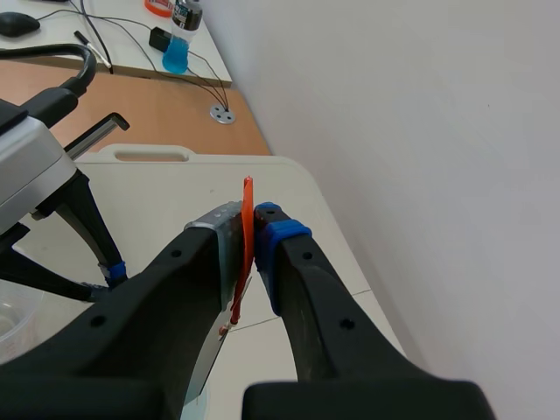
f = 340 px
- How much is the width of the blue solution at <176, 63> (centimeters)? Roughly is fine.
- About 6 centimeters across.
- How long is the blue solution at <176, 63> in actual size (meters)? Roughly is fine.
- My estimate is 0.09 meters.
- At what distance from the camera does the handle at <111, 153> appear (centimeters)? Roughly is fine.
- It's roughly 46 centimeters from the lens.
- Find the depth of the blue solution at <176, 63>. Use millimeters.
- 937 millimeters from the camera.
